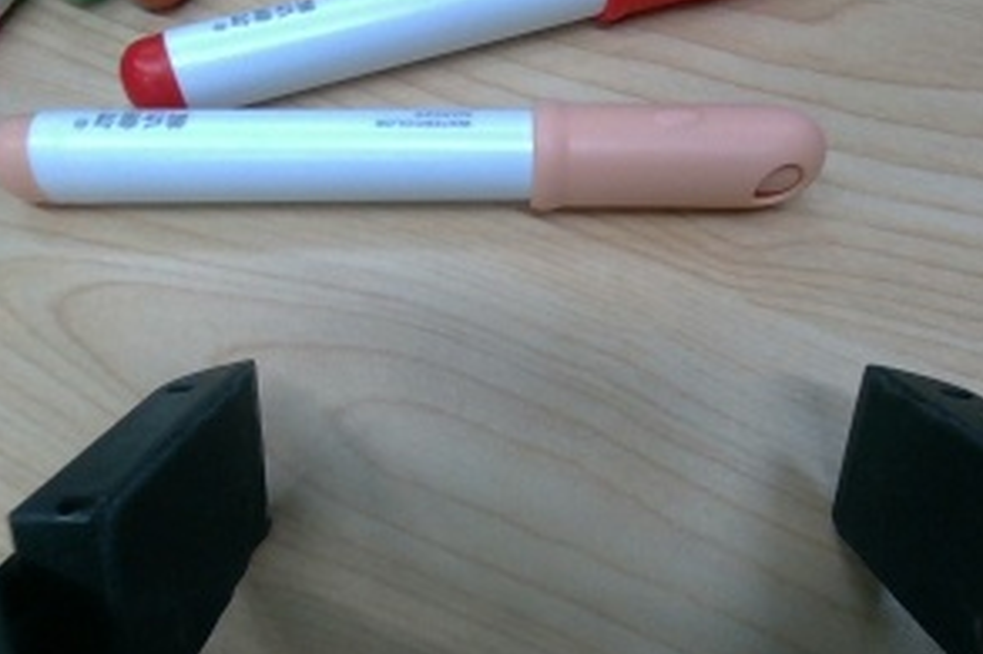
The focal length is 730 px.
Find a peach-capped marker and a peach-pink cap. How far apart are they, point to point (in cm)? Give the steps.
Peach-capped marker: at (561, 155), depth ≈ 11.4 cm
Peach-pink cap: at (625, 155), depth ≈ 11.4 cm
Offset across the image ≈ 1.0 cm
Depth offset = 11.4 - 11.4 = 0.0 cm
Straight-line distance = sqrt(offset across the image^2 + depth offset^2) = sqrt(1.0^2 + 0.0^2) = 1.0 cm
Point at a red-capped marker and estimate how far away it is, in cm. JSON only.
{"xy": [246, 58], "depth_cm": 12.8}
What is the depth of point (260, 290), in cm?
12.0
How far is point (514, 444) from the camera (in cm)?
10.7
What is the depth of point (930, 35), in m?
0.147
